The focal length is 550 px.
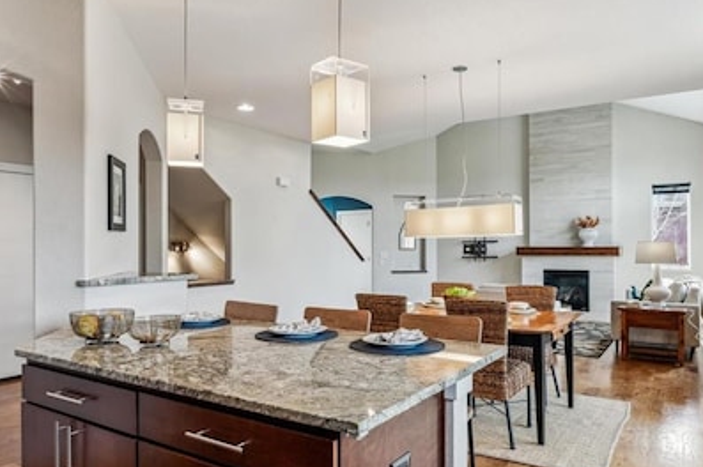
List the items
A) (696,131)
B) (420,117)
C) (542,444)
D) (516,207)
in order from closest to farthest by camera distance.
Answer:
1. (542,444)
2. (516,207)
3. (420,117)
4. (696,131)

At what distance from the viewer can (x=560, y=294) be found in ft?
29.4

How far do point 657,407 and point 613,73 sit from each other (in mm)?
2670

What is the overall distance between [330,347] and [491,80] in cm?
336

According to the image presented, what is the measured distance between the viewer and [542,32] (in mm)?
3624

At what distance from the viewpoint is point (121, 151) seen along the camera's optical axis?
3.49 m

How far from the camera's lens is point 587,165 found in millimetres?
8868

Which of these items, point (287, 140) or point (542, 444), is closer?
point (542, 444)

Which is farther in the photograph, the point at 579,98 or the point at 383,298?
the point at 579,98

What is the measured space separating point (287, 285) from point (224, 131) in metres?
1.97

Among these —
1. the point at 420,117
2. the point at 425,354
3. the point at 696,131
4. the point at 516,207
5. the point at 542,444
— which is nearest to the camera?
the point at 425,354

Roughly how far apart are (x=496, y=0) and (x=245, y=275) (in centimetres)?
406

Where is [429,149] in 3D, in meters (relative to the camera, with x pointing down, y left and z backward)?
(-1.56, -1.45, -10.25)

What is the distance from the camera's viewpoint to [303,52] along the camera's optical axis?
3.98 m

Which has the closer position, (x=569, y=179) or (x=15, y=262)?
(x=15, y=262)

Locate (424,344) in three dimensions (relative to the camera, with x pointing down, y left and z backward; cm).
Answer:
(42, -28, -208)

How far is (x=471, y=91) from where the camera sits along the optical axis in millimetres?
5063

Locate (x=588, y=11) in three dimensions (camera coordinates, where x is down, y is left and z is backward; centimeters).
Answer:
(-132, -141, -327)

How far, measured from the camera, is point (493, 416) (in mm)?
4036

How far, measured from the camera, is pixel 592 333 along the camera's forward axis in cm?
772

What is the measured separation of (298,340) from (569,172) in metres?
7.86

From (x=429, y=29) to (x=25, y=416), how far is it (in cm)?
305

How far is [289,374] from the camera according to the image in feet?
5.55
